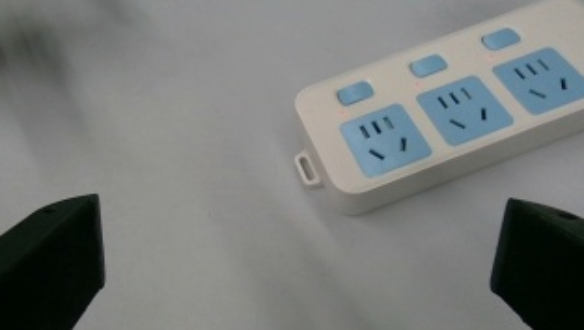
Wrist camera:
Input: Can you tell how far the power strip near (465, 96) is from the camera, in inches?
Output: Roughly 8.3 in.
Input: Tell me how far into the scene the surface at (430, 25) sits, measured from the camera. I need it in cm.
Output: Roughly 27.7 cm.
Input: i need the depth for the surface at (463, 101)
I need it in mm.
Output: Roughly 210 mm.
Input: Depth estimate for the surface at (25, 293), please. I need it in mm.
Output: Roughly 62 mm.
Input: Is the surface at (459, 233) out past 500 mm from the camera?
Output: No.
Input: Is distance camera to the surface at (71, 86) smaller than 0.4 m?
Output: Yes.
